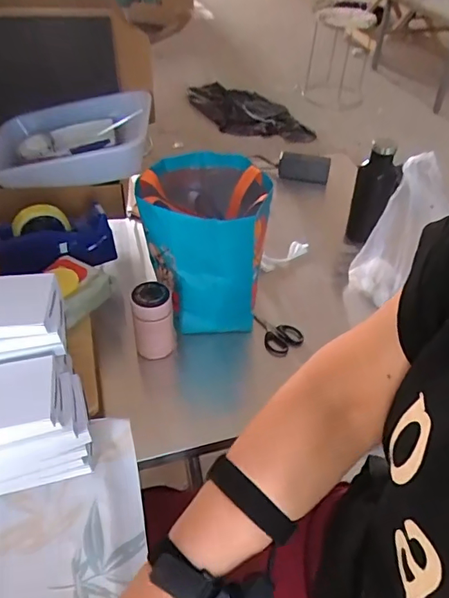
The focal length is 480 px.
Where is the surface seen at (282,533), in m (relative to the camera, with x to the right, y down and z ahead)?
(0.046, 0.185, 0.375)

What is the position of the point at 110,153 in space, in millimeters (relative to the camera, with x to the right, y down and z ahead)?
(-215, -276, 902)

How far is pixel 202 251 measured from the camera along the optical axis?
741mm

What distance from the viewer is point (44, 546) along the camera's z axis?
1.787 ft

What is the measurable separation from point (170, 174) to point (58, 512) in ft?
1.802

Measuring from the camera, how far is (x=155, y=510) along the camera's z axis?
27.03 inches

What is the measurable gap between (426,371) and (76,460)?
0.454 m

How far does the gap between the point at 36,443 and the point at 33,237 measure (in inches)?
16.64

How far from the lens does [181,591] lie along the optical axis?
1.055 ft

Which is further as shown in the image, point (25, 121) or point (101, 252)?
point (25, 121)

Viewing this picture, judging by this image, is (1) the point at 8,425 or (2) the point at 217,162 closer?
(1) the point at 8,425

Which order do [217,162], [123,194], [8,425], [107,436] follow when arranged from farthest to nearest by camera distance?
[123,194] → [217,162] → [107,436] → [8,425]

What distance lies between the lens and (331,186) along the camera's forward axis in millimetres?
1310

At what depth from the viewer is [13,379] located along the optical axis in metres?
0.538

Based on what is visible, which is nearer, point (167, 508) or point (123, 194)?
point (167, 508)

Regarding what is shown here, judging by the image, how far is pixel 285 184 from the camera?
127.7 cm

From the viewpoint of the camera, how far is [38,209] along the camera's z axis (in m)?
0.816

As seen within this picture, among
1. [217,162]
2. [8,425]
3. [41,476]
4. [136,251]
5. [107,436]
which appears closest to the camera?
[8,425]

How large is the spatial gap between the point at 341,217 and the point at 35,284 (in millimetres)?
900

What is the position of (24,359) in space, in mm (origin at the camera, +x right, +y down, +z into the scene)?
(-235, 71, 558)

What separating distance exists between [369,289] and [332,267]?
11.2 centimetres

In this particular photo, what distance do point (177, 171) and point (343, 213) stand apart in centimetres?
59.1

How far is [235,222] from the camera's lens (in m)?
0.699
